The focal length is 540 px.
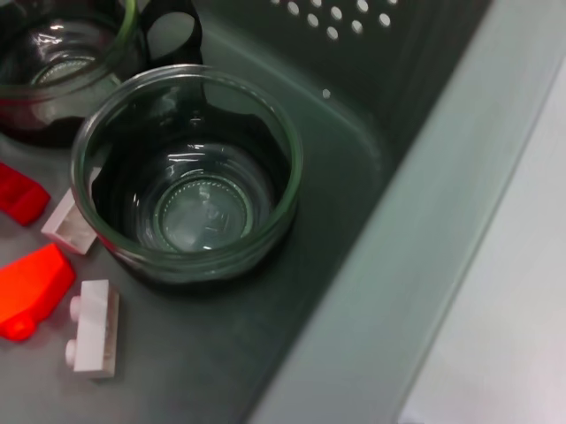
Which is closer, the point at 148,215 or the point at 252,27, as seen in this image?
the point at 148,215

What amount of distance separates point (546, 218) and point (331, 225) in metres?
0.091

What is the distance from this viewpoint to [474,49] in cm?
6.4

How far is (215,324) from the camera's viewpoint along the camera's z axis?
202 mm

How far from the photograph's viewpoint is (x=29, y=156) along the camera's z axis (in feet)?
0.748

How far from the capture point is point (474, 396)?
0.648ft

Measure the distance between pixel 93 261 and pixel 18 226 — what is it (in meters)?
0.034

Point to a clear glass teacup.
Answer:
(187, 172)

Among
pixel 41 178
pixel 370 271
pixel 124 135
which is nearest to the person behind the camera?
pixel 370 271

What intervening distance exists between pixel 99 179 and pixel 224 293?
0.062 m

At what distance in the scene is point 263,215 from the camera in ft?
0.696

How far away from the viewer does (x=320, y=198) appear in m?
0.225

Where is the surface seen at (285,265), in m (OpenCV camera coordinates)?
(0.003, 0.020, 0.213)

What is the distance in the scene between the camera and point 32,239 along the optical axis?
0.213 meters

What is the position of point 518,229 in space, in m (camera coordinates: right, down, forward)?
(0.100, 0.006, 0.225)

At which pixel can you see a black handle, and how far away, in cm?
(172, 31), 22.7 cm

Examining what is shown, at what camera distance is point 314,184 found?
0.227 metres

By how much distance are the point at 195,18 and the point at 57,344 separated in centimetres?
13.7
